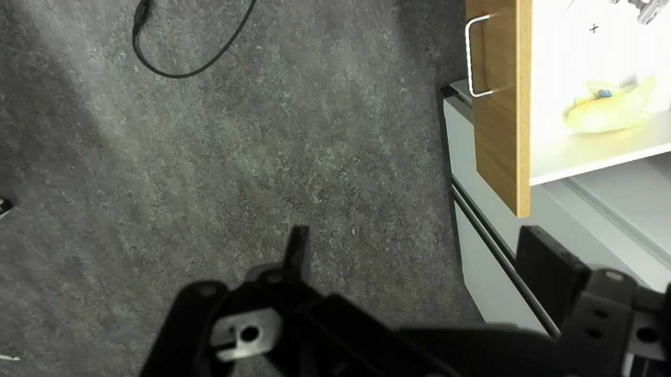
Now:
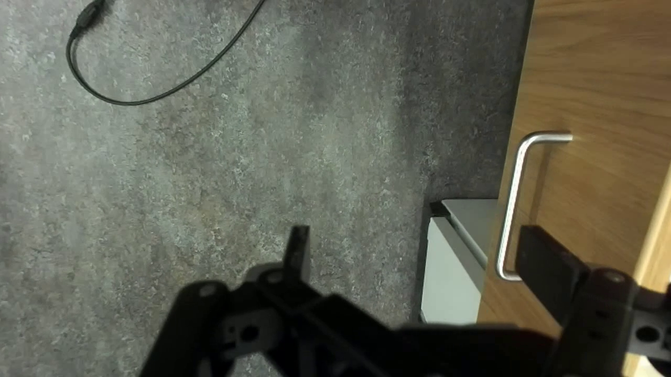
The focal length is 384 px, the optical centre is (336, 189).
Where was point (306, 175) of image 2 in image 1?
[338, 93]
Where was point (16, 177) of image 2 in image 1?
[125, 155]
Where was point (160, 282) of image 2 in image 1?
[250, 206]
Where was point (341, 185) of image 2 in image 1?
[366, 94]
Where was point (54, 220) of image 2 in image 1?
[160, 180]
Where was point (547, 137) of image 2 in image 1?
[477, 19]
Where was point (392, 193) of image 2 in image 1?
[409, 89]
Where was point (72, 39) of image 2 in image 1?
[134, 35]
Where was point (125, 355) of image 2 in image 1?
[239, 268]
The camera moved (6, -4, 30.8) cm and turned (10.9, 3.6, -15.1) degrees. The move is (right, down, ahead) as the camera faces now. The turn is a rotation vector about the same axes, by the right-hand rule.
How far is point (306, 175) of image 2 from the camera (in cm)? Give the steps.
In image 1: (338, 93)
Lens distortion: small
Without the rotation = (338, 93) rotated by (-10.9, -3.6, 15.1) degrees = (329, 168)
Shift in x = 329 - 306 = 23 px
Pixels from centre = 329 - 336 = -7 px
Depth = (focal length × move right - pixels from centre × move ahead) / shift = (384 × 6 - (-7) × 30.8) / 23 = (2304 - (-215.6)) / 23 = 2519.6 / 23 = 109.5 cm
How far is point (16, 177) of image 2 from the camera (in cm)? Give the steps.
In image 1: (125, 155)
Lens distortion: small
Without the rotation = (125, 155) rotated by (-10.9, -3.6, 15.1) degrees = (103, 169)
Shift in x = 103 - 16 = 87 px
Pixels from centre = 103 - 336 = -233 px
Depth = (focal length × move right - pixels from centre × move ahead) / shift = (384 × 6 - (-233) × 30.8) / 87 = (2304 - (-7176.4)) / 87 = 9480.4 / 87 = 109.0 cm
